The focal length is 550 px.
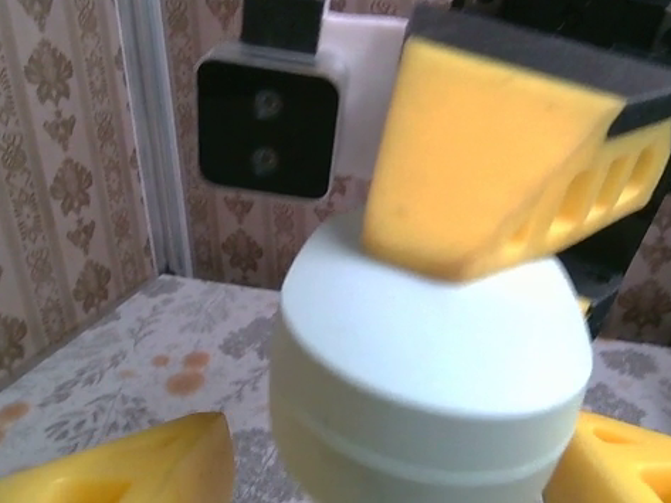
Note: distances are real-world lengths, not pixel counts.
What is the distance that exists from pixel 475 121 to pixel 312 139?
92mm

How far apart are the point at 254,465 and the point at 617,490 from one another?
457 mm

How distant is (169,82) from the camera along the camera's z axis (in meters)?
0.772

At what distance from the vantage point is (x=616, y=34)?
0.118m

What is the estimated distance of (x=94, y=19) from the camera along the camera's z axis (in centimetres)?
68.5

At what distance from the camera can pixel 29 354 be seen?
0.665 metres

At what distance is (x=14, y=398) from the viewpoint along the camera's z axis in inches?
22.64

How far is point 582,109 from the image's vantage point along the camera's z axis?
6.9 cm

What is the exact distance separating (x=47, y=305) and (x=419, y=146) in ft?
2.324

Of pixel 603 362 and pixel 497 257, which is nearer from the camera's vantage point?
pixel 497 257

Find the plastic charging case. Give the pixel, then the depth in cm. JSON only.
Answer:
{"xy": [426, 418], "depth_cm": 6.1}

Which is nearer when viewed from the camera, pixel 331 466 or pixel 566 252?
pixel 331 466

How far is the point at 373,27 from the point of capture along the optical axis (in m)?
0.158

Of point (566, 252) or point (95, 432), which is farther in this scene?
point (95, 432)

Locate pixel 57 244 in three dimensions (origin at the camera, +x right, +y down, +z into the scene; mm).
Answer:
(-333, -9, 683)

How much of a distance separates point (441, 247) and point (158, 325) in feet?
2.217

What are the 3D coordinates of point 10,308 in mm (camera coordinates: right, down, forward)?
(-358, 62, 633)

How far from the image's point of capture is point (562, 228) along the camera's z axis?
3.18 inches
